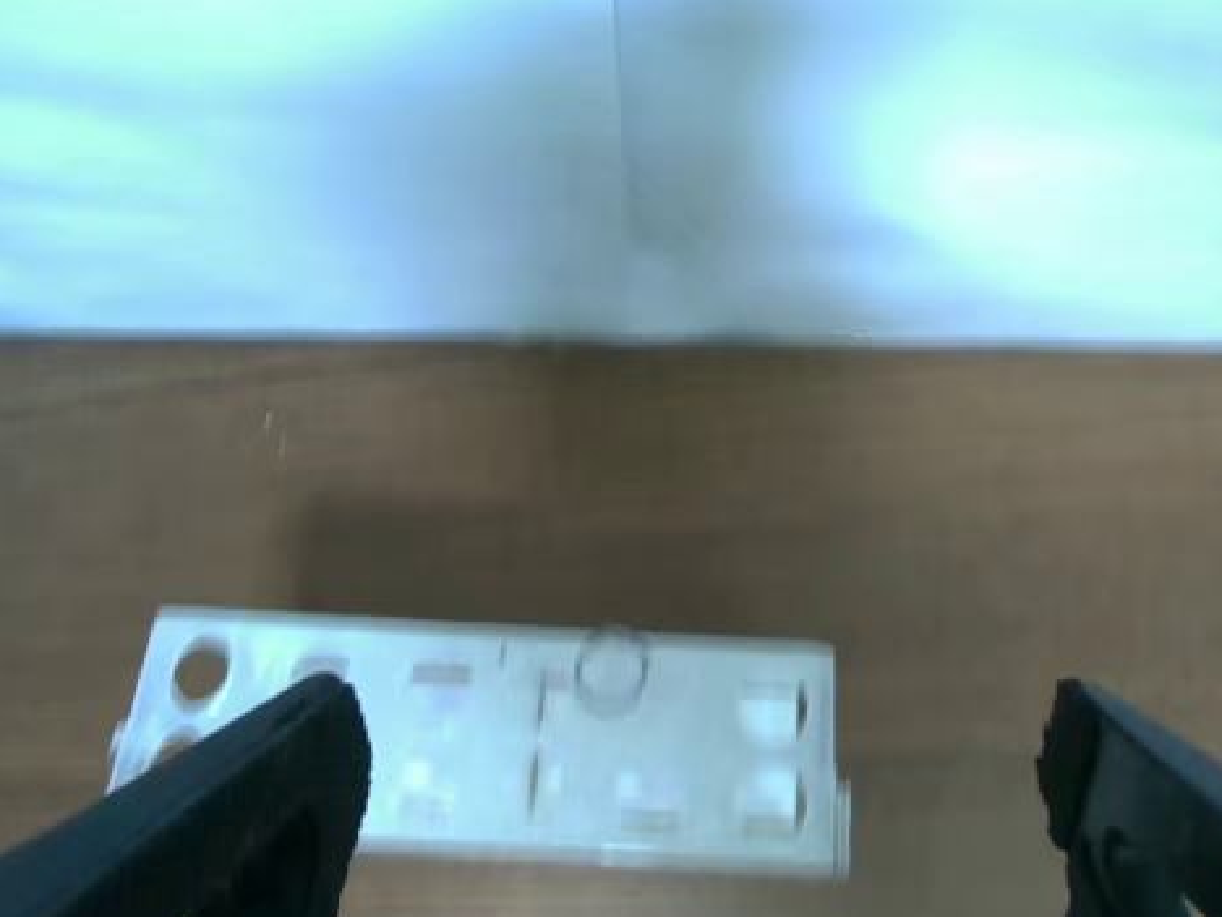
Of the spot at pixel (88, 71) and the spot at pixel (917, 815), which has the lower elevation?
the spot at pixel (917, 815)
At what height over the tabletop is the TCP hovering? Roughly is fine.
21cm
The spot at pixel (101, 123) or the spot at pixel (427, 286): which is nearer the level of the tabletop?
the spot at pixel (427, 286)
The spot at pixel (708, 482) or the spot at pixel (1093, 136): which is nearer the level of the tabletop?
the spot at pixel (708, 482)
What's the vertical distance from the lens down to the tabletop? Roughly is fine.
32cm
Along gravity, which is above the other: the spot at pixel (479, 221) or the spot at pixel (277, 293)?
the spot at pixel (479, 221)
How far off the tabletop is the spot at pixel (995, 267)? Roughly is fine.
5cm
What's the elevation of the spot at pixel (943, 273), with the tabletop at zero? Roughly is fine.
5cm
